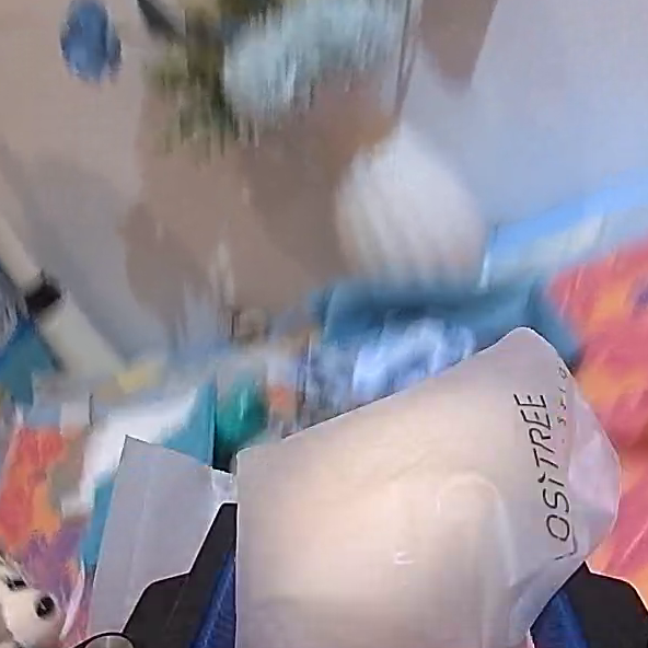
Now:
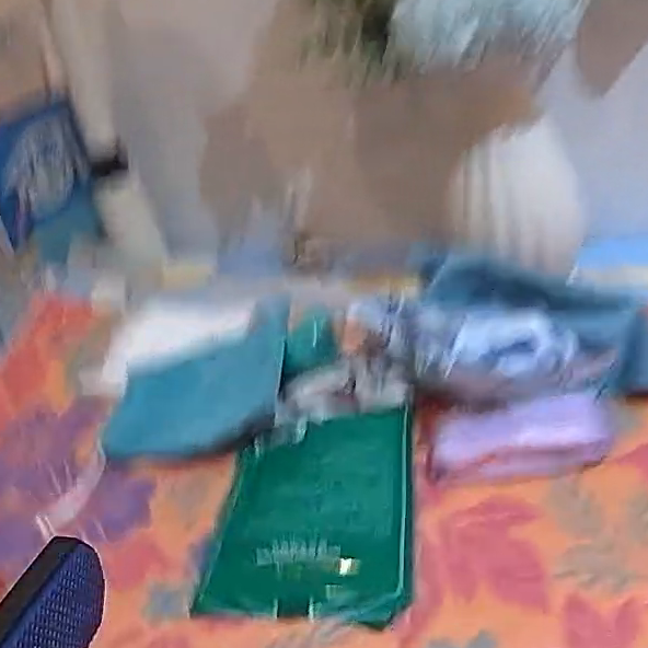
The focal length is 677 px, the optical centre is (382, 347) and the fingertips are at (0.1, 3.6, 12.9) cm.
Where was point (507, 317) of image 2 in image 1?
[398, 338]
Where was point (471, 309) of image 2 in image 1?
[365, 340]
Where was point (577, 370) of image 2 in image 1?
[481, 368]
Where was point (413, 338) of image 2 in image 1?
[322, 384]
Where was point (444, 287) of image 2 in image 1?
[339, 326]
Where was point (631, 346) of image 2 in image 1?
[535, 327]
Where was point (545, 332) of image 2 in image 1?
[440, 340]
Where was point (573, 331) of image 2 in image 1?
[469, 330]
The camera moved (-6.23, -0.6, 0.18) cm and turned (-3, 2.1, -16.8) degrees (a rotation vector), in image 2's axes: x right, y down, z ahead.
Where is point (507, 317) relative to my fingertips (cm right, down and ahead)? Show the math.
Same point in image 1: (398, 338)
Lens distortion: small
Without the rotation = (398, 338) rotated by (3, -2.1, 16.8) degrees = (381, 304)
Parallax in x = 381 − 507 = -126 px
Pixels from centre = 381 − 382 = -1 px
Depth = (focal length × move right − pixels from centre × move ahead) / parallax = (677 × (-6.23) − (-1) × 0.18) / (-126) = (-4217.71 − (-0.18)) / (-126) = -4217.53 / (-126) = 33.5 cm
Right of the camera = (x − centre x) × depth / focal length = (507 − 382) × 33.5 / 677 = 6.2 cm
Down from the camera = (y − centre y) × depth / focal length = (317 − 347) × 33.5 / 677 = -1.5 cm
Offset = (right, down, depth) − fingertips = (6.2, -1.5, 33.5) − (0.1, 3.6, 12.9) = (6.1, -5.1, 20.6) cm
Between the fingers? no
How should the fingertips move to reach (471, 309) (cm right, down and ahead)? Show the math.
Same point in image 1: (365, 340)
Lens distortion: small
Without the rotation = (365, 340) rotated by (3, -2.1, 16.8) degrees = (348, 297)
Parallax in x = 348 − 471 = -123 px
Pixels from centre = 348 − 382 = -34 px
Depth = (focal length × move right − pixels from centre × move ahead) / parallax = (677 × (-6.23) − (-34) × 0.18) / (-123) = (-4217.71 − (-6.12)) / (-123) = -4211.59 / (-123) = 34.2 cm
Right of the camera = (x − centre x) × depth / focal length = (471 − 382) × 34.2 / 677 = 4.5 cm
Down from the camera = (y − centre y) × depth / focal length = (309 − 347) × 34.2 / 677 = -1.9 cm
Offset = (right, down, depth) − fingertips = (4.5, -1.9, 34.2) − (0.1, 3.6, 12.9) = (4.4, -5.5, 21.3) cm
Between the fingers? no
